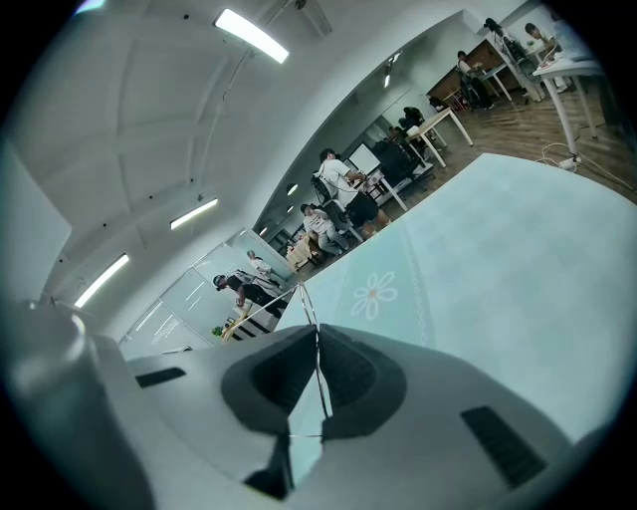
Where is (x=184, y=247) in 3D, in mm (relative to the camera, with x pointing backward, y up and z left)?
(-3022, 126, 3309)

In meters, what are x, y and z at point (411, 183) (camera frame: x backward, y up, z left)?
(-2.392, 1.280, -1.742)

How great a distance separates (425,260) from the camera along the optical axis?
32.0cm

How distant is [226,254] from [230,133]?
2981 millimetres

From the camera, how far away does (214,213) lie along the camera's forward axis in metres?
3.92

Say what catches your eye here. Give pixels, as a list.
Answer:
- wire (319, 369)

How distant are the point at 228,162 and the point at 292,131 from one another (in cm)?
185.4

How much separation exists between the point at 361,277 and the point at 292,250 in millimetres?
2822

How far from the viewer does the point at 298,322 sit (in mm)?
619

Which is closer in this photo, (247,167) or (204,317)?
(204,317)

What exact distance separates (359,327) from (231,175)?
186.63 inches

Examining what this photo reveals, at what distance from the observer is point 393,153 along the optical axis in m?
2.12

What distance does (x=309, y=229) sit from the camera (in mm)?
3010

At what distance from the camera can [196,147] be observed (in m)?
2.15

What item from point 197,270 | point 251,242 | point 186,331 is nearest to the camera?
point 186,331

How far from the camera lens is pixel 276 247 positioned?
4828 millimetres

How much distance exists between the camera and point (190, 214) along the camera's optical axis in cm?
249.6

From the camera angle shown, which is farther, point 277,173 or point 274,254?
point 274,254
